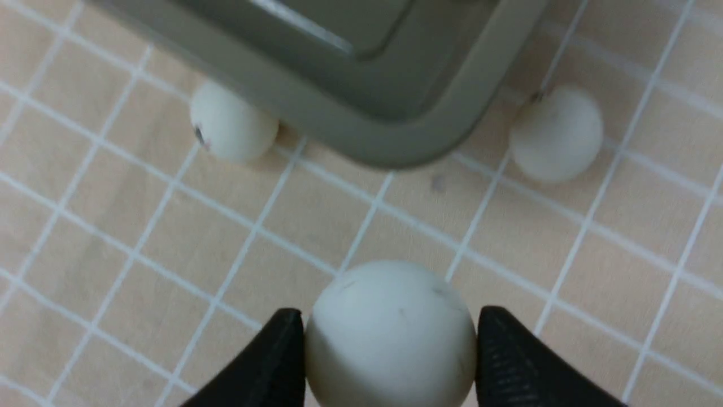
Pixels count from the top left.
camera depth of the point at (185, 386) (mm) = 247
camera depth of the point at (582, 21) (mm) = 267
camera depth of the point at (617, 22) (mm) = 266
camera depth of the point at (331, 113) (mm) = 168
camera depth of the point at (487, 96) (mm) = 167
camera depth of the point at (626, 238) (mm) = 251
